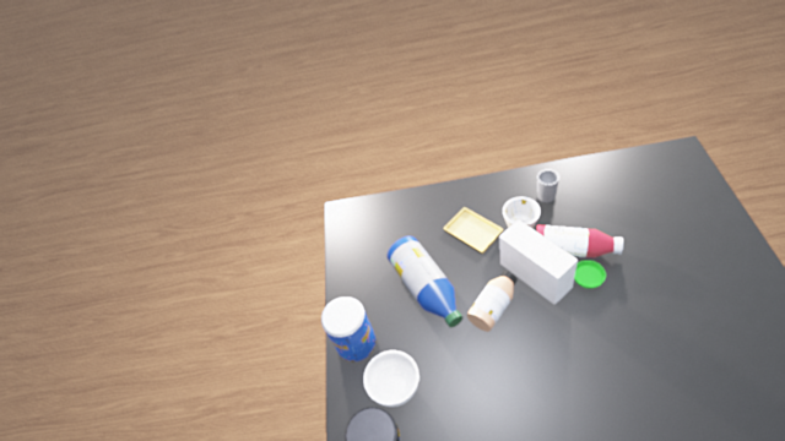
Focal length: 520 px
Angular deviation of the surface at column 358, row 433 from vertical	90°
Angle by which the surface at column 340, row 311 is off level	0°
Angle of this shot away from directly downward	40°
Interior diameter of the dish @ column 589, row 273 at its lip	53mm
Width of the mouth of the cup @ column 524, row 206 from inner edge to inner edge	63mm
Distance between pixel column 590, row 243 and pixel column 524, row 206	155mm
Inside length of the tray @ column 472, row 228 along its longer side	94mm
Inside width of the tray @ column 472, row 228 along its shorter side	64mm
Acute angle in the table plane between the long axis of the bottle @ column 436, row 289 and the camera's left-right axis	61°
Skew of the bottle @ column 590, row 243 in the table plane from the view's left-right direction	13°
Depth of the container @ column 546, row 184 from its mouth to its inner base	53mm
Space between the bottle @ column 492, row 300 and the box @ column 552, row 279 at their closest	17mm
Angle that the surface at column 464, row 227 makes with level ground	0°
